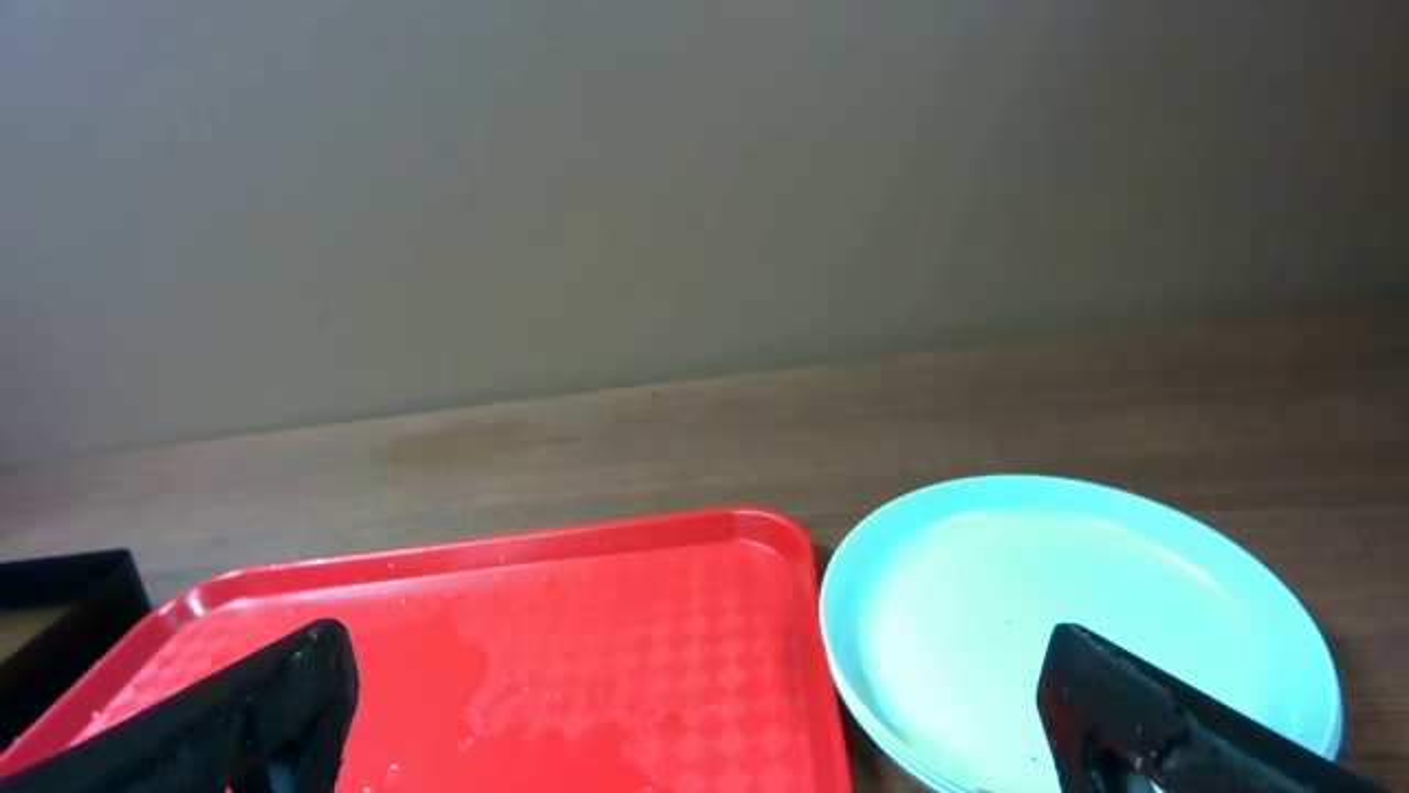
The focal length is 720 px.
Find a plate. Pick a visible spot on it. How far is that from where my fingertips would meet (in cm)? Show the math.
Where the fingertips would meet: pixel (696, 656), depth ≈ 9.5 cm
Plate: pixel (991, 558), depth ≈ 35.3 cm
Ahead = object depth - fingertip depth = 35.3 - 9.5 = 25.8 cm
Right of the fingertips ≈ 14.6 cm
Down from the fingertips ≈ 4.7 cm
Distance = √(ahead² + right² + down²) = √(25.8² + 14.6² + 4.7²) = 30.0 cm
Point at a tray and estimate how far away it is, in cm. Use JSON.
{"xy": [588, 657], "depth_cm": 35.4}
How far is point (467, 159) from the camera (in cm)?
58.3
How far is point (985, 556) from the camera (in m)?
0.355
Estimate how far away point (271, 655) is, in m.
0.079
